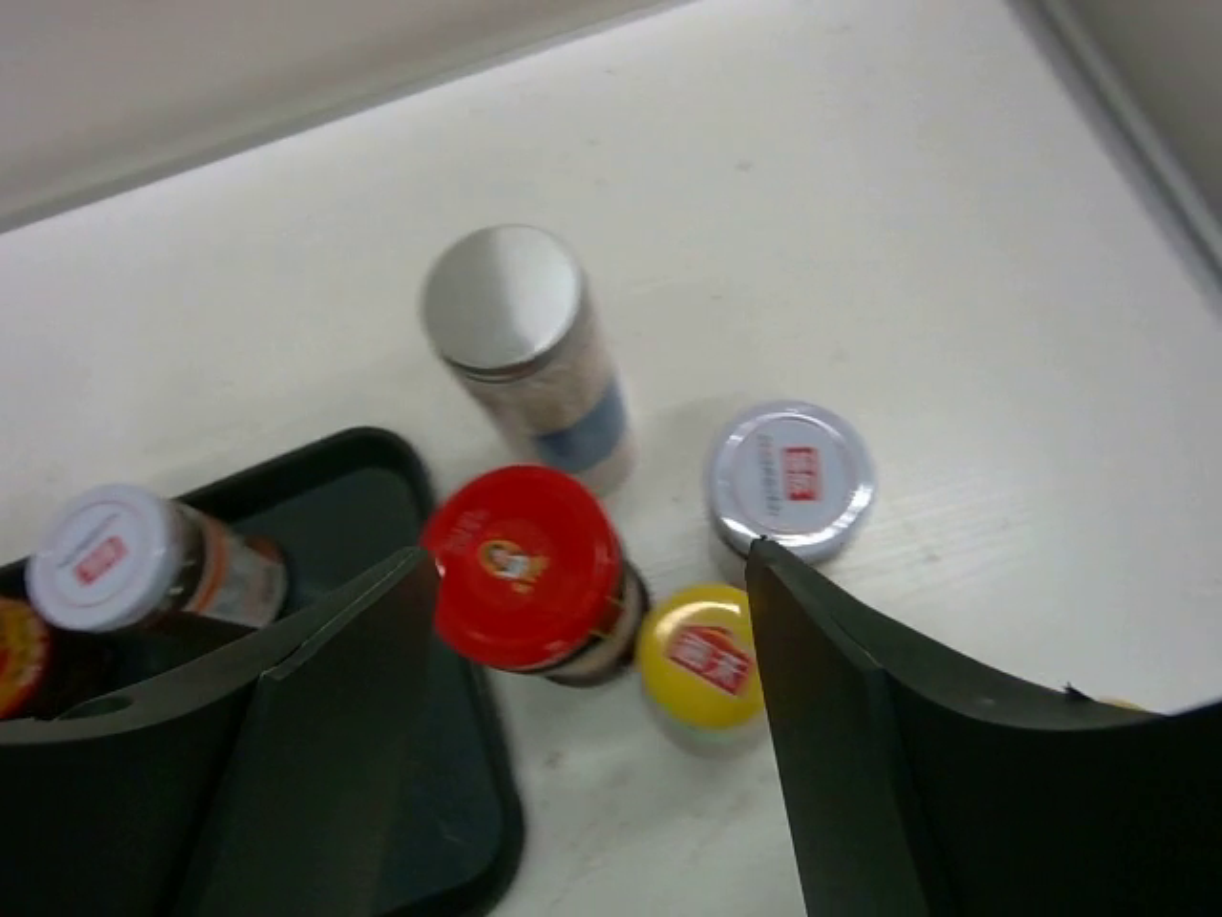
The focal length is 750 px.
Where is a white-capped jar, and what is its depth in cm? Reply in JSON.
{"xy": [125, 558], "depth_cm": 30.4}
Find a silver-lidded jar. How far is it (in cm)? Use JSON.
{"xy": [506, 306], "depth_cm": 25.6}
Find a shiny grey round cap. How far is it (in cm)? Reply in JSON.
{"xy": [791, 472], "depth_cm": 27.7}
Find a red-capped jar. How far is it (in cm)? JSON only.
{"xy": [541, 597], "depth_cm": 23.5}
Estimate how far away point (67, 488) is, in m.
0.433
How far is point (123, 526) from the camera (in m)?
0.309
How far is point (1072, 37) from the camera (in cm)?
44.8
